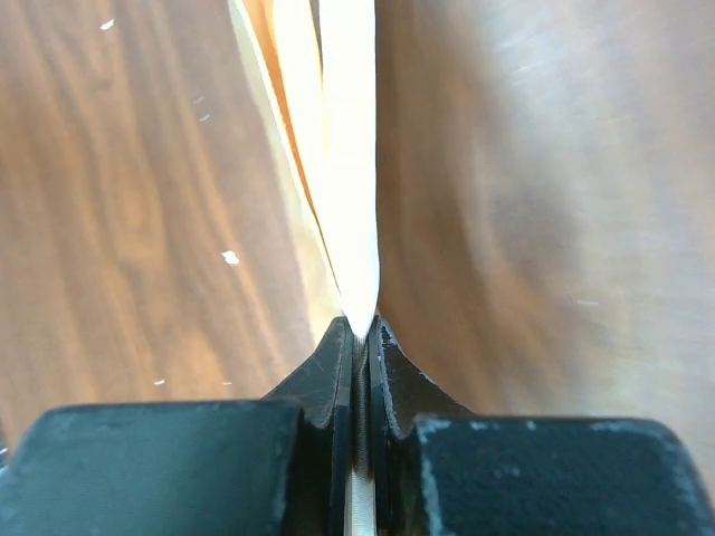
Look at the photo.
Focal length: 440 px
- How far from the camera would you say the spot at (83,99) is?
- 25.2 cm.
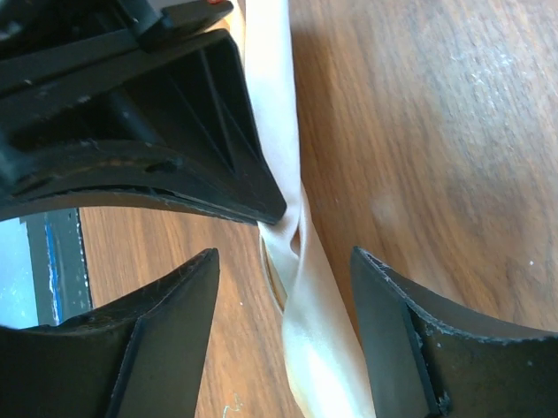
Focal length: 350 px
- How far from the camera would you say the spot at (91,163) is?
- 7.2 cm.
